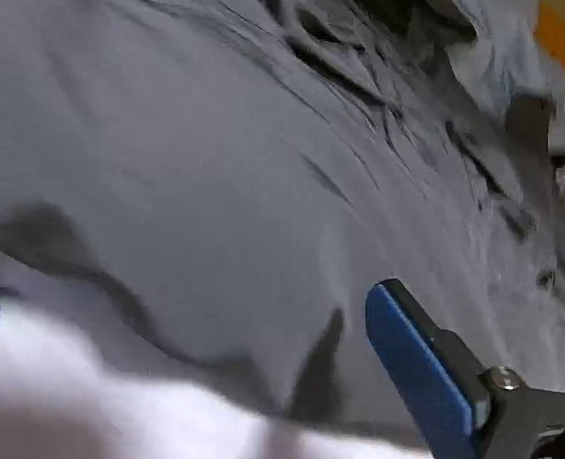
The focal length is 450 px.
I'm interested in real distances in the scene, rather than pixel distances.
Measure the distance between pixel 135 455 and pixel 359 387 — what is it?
0.072 metres

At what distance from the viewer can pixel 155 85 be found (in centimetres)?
11.5

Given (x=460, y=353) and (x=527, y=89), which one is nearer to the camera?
(x=460, y=353)

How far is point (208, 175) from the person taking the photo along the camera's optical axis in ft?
0.376

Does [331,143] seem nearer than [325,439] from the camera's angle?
No

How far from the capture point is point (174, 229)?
0.105 m

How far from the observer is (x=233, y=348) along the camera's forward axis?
112 mm

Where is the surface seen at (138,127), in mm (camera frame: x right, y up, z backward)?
(-36, 26, -105)

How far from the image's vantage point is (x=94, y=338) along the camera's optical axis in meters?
0.107

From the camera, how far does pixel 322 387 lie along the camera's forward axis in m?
0.132

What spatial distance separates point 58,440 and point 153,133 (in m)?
0.083

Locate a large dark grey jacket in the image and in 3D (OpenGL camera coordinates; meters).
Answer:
(152, 105), at (-0.034, 0.033, -0.111)

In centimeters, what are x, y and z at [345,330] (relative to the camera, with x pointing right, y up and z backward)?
(2.0, -3.2, -13.5)

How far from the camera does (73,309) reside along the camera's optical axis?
0.105 metres

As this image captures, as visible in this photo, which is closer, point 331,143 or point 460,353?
point 460,353

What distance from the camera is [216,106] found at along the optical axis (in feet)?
0.418

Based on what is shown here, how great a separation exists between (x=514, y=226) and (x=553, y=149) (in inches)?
21.79
